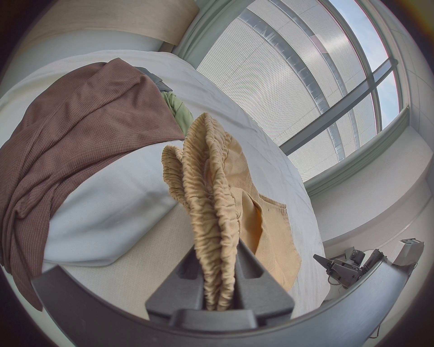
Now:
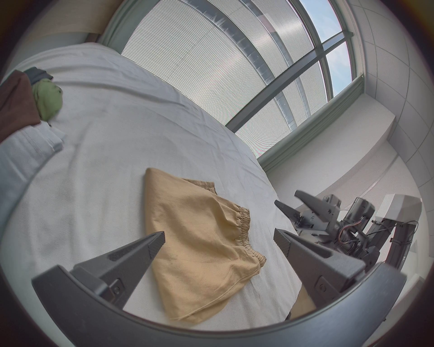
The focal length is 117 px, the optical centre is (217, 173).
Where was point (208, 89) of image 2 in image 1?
[270, 114]
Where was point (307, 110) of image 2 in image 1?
[357, 142]
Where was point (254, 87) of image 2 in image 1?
[309, 115]
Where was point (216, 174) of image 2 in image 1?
[283, 197]
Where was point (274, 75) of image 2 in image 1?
[329, 105]
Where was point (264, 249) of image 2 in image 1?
[306, 261]
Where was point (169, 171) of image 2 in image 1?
[263, 192]
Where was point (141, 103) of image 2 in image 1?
[234, 130]
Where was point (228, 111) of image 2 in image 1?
[284, 135]
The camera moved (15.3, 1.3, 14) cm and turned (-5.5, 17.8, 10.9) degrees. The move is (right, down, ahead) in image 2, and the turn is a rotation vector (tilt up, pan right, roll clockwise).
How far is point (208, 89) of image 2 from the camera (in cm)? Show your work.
Match in image 1: (270, 114)
Lens distortion: too large to triangulate
Estimated depth ~ 99.7 cm
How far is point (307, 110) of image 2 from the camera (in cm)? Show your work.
Match in image 1: (357, 142)
Lens distortion: too large to triangulate
Estimated depth ~ 132.3 cm
